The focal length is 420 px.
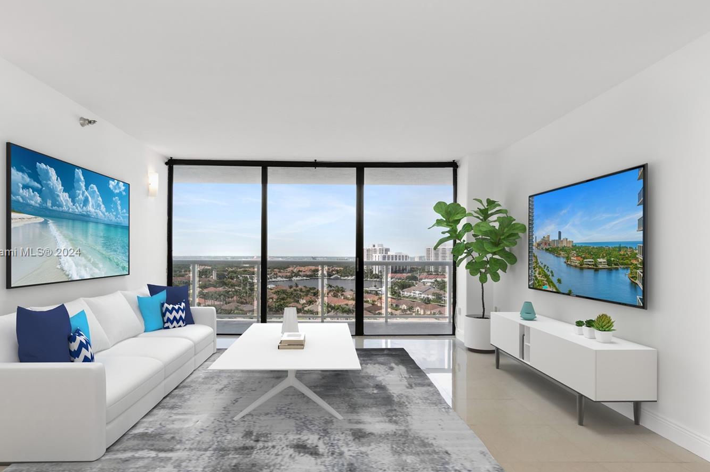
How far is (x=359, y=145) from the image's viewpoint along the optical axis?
496 centimetres

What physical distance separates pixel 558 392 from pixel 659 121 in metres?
2.30

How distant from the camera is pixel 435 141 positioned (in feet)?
16.0

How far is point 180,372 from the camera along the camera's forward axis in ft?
11.8

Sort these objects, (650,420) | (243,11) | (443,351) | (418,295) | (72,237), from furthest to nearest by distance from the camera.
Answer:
(418,295) → (443,351) → (72,237) → (650,420) → (243,11)

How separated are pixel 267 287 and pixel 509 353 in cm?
327

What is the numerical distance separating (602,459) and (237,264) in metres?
4.65

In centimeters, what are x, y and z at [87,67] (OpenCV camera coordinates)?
(-186, -117, 290)

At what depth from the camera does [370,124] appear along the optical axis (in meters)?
4.18

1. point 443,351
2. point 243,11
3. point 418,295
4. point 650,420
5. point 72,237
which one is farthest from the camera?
point 418,295

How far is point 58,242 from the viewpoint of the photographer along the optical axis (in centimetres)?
328

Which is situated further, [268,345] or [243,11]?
[268,345]

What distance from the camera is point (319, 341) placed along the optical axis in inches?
140

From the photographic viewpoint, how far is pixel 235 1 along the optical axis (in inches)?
84.9

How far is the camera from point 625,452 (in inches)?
102

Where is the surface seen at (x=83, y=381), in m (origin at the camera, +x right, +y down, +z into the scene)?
(-1.52, 0.81, 2.26)

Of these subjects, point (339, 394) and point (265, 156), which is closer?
point (339, 394)

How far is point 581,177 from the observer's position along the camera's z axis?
3.75 meters

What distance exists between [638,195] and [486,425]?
1.92m

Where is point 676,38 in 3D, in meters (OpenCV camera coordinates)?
(1.91, -1.17, 2.65)

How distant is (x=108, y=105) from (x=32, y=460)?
2.81 m

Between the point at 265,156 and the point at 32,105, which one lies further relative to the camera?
the point at 265,156

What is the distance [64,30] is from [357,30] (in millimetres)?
1684
